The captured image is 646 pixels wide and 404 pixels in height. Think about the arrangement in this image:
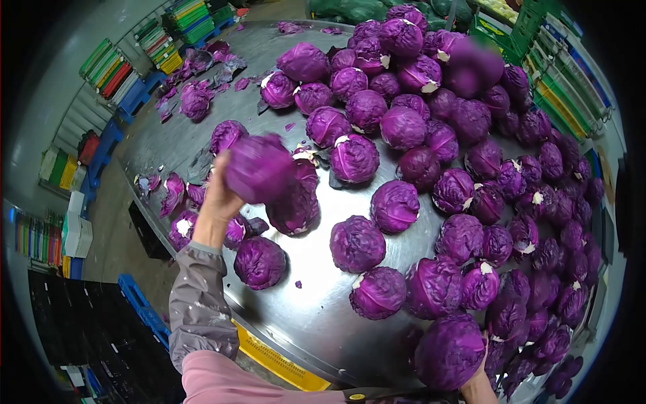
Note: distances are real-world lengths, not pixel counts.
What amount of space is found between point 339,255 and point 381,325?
201mm

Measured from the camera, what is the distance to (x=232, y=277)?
1.521 feet

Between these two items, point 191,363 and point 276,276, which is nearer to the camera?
point 191,363

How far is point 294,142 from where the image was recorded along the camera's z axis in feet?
1.762

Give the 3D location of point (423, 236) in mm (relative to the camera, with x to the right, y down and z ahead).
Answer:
(248, 69, 429)

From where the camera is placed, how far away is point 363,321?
0.391 m

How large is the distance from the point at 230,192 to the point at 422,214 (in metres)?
0.417

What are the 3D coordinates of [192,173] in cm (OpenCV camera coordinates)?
(-38.7, -10.3, 55.3)

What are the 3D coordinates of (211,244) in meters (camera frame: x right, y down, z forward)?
(-0.170, 0.061, 0.298)

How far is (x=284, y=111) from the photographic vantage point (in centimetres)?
57.5

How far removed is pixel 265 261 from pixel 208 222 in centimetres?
12.8

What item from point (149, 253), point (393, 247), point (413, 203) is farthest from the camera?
point (149, 253)

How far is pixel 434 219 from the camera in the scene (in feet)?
1.445

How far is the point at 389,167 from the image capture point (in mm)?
487

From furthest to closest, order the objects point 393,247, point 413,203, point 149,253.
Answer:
point 149,253 → point 393,247 → point 413,203

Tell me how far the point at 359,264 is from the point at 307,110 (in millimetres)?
395

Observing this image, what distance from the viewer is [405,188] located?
37.7cm

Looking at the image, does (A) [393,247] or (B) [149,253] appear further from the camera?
(B) [149,253]

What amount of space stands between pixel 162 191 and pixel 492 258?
3.159 ft

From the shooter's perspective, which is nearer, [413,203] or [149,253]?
[413,203]

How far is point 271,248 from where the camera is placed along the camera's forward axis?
390 mm

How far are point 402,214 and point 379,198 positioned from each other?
0.180ft

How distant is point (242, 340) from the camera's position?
869 millimetres
